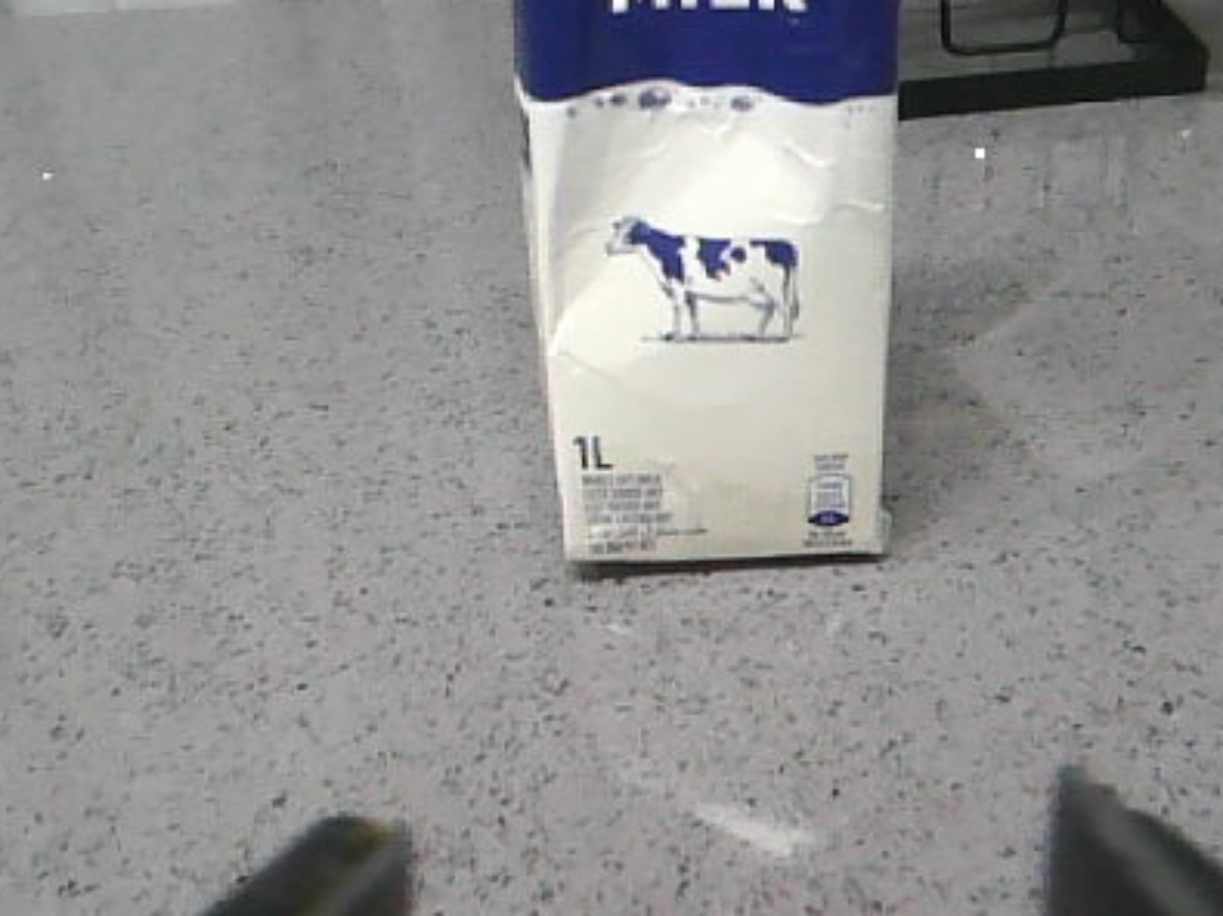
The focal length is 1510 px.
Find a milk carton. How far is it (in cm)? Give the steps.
Location: (707, 32)
Edge pixels: (527, 224), (890, 224)
Apparent size = 890 - 527 = 363 px
Actual size ≈ 7.2 cm
Depth = focal length × actual size / apparent size = 1510 × 7.2 / 363 = 30.0 cm
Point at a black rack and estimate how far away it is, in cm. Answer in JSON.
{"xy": [1100, 41], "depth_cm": 59.1}
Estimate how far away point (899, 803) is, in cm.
29.7
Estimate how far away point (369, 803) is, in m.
0.305
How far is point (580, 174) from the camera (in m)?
0.294
